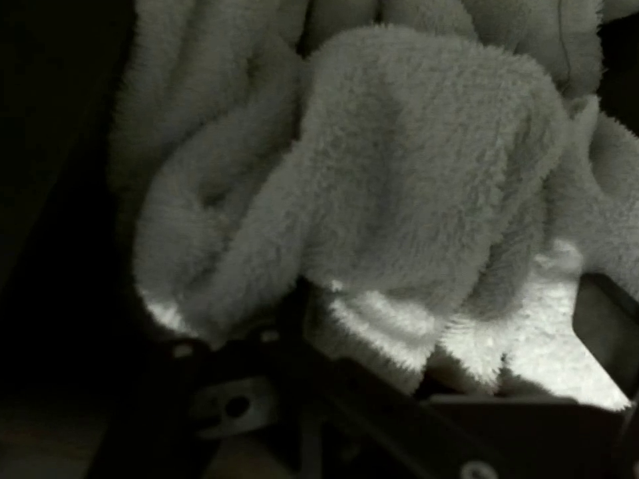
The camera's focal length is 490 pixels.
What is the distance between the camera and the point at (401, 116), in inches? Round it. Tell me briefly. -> From the viewpoint of this photo, the point at (401, 116) is 5in away.
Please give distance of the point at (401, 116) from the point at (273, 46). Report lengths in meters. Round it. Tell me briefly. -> The distance separating the point at (401, 116) and the point at (273, 46) is roughly 0.05m.
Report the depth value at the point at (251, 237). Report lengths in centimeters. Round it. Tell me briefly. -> The range from the camera to the point at (251, 237) is 12cm.
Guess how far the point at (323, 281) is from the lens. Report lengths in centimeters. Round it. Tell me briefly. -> The depth of the point at (323, 281) is 13cm.
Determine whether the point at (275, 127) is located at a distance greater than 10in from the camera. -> No
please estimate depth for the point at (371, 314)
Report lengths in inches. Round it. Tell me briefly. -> The z-distance from the camera to the point at (371, 314) is 5in.
